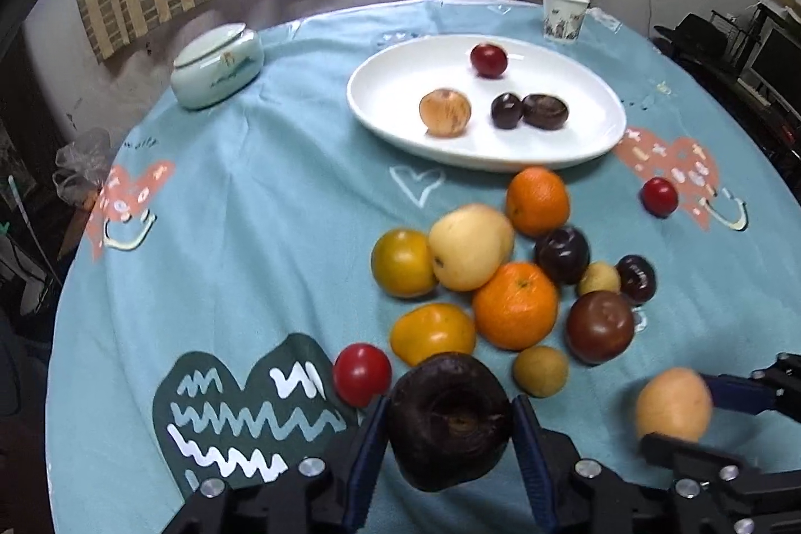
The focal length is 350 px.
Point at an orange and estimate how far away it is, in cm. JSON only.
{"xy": [516, 305], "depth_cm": 16.5}
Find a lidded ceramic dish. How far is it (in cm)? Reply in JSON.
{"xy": [217, 65], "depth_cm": 25.8}
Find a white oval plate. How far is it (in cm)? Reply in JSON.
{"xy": [393, 88], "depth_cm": 28.2}
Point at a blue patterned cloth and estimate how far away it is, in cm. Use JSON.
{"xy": [253, 211], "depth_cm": 22.3}
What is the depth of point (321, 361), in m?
0.18
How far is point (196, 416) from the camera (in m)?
0.16
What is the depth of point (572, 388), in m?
0.18
